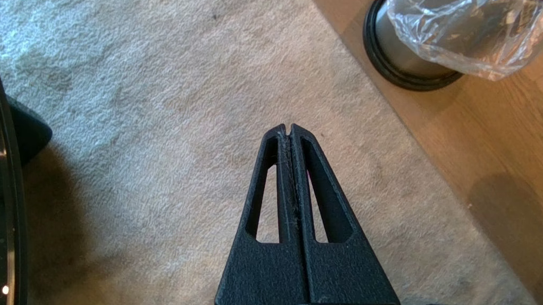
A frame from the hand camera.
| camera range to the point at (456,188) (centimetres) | 68.7 |
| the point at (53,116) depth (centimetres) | 65.9 |
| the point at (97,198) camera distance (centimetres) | 64.6 |
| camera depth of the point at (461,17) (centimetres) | 41.7 |
